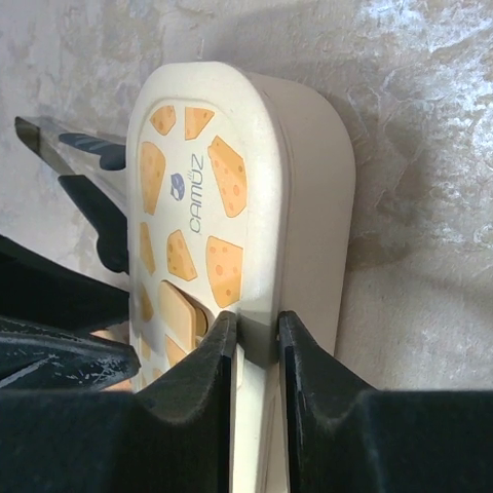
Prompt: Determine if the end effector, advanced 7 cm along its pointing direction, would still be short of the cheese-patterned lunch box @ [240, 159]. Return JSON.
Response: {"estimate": false}

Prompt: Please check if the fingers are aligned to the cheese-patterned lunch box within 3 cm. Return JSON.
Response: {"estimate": false}

